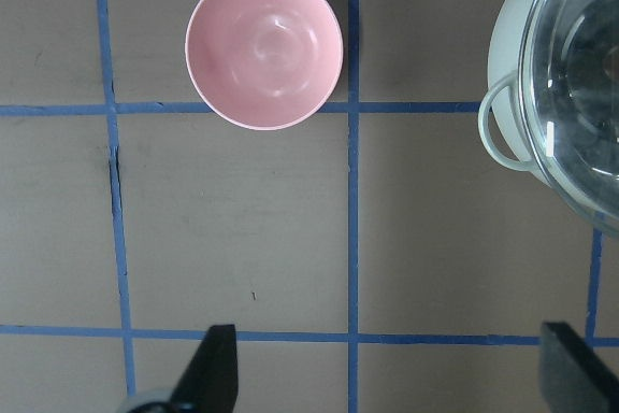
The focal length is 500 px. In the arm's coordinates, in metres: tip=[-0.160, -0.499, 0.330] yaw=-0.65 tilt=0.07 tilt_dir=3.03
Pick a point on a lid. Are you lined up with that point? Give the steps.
Lid: at (607, 132)
Where the gripper would land: (378, 168)
Gap right in the picture ≈ 0.192 m
Gap up in the picture ≈ 0.039 m
Picture right, in the arm's axes = (cos(yaw), sin(yaw)) = (cos(-0.65), sin(-0.65)) = (0.796, -0.605)
Picture up, in the arm's axes = (-sin(yaw), cos(yaw)) = (0.605, 0.796)
Move = gap right × picture right + gap up × picture up = 0.192 × (0.796, -0.605) + 0.039 × (0.605, 0.796) = (0.176, -0.085) m
Goal = tip + move = (-0.160, -0.499) + (0.176, -0.085) = (0.016, -0.584) m
Distance to move = √(0.176² + (-0.085)²) = 0.195 m
Lined up (within 0.02 m)? 0.195 ≥ 0.02, so no
